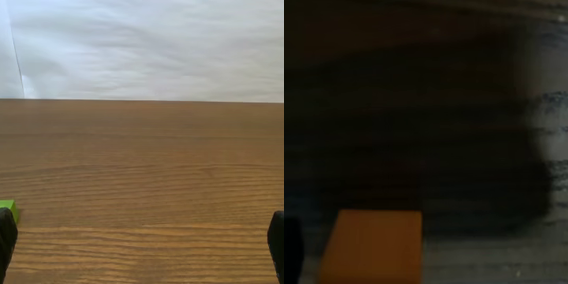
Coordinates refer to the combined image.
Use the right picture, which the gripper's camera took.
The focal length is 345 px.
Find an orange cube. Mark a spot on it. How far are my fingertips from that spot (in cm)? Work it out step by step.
Where the fingertips would meet: pixel (433, 240), depth ≈ 9.6 cm
Orange cube: pixel (371, 255), depth ≈ 9.0 cm
Ahead = object depth - fingertip depth = 9.0 - 9.6 = -0.6 cm
Right of the fingertips ≈ -1.6 cm
Down from the fingertips ≈ 0.2 cm
Straight-line distance = sqrt(ahead^2 + right^2 + down^2) = sqrt((-0.6)^2 + (-1.6)^2 + 0.2^2) = 1.7 cm
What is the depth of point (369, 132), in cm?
9.9
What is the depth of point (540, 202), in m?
0.11
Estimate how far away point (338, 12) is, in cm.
8.9
